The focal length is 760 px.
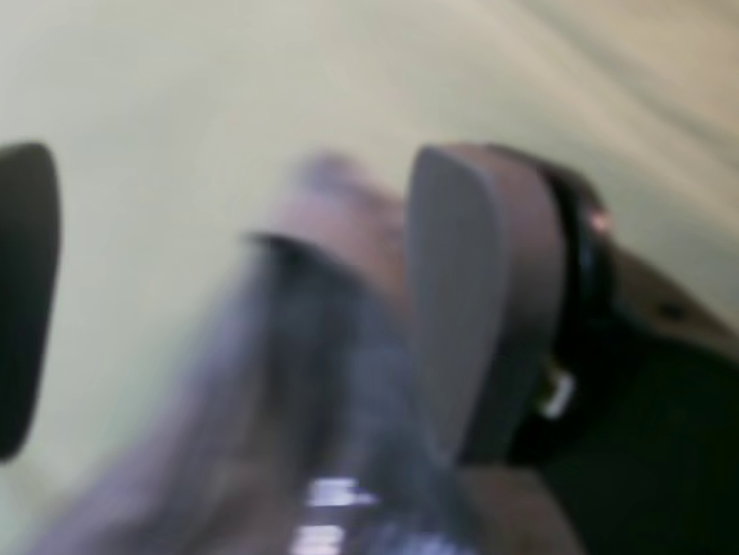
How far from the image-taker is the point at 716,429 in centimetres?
7.5

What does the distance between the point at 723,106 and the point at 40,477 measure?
25.2 cm

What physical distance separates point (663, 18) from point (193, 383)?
201 mm

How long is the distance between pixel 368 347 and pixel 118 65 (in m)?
0.136

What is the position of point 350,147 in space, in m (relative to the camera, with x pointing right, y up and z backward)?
(-0.008, 0.044, -0.257)

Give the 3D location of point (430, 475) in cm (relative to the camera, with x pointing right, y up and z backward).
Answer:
(1.6, -5.6, -22.3)

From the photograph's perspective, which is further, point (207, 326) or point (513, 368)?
point (207, 326)

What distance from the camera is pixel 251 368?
23.3cm

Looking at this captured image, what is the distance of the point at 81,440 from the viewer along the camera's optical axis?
23.1 cm

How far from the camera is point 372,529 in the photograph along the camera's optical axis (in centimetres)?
22.1

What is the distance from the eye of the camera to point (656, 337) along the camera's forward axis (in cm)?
8.0

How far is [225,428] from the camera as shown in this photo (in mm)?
228

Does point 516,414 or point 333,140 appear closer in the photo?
point 516,414

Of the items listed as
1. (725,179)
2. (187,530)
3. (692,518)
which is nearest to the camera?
(692,518)

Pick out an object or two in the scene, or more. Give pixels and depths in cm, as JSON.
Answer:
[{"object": "t-shirt", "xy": [241, 511], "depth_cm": 22.2}]

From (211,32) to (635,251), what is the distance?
0.161 meters

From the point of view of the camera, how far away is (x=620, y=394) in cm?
8.6

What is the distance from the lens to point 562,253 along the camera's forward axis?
8.5 cm
